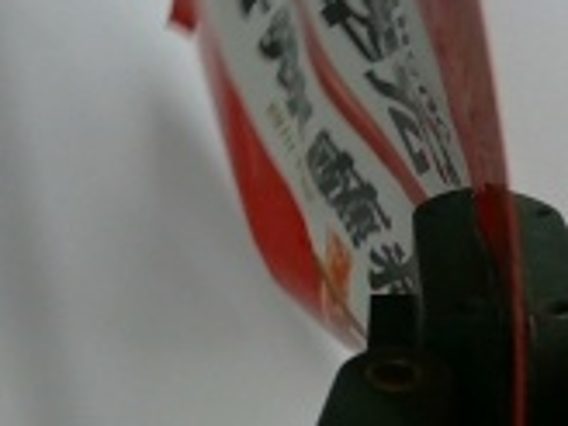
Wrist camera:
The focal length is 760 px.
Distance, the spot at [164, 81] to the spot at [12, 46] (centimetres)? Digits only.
5.5
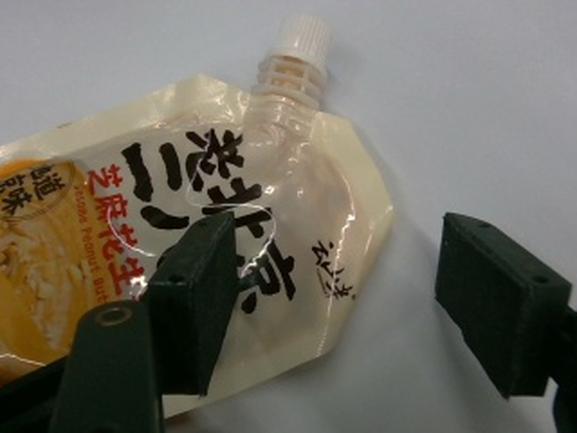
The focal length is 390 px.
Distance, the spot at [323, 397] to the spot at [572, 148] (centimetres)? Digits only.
10.8
